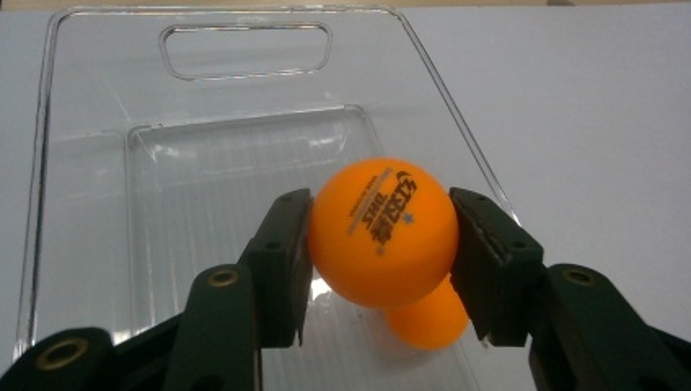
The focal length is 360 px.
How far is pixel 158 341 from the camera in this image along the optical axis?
64 millimetres

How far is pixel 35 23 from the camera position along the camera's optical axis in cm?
23.3

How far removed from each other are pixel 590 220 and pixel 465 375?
15.0cm

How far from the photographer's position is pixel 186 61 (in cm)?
24.3

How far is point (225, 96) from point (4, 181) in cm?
12.6

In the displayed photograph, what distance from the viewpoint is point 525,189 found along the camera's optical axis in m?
0.250

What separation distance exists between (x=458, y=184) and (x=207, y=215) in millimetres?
160

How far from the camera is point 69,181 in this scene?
0.623 ft

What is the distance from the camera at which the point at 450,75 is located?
0.291 meters

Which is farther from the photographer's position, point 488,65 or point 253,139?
point 488,65

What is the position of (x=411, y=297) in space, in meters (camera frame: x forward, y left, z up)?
(0.082, -0.015, -0.024)

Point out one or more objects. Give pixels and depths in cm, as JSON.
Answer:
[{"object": "orange ping-pong ball", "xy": [380, 230], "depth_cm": 8.0}]

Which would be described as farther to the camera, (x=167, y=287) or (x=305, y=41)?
(x=305, y=41)

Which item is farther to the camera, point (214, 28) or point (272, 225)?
point (214, 28)

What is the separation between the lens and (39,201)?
107 mm

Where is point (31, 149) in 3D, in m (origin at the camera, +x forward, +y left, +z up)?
(0.194, 0.174, 0.026)

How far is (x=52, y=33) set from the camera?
0.452ft

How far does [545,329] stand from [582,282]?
0.037 ft
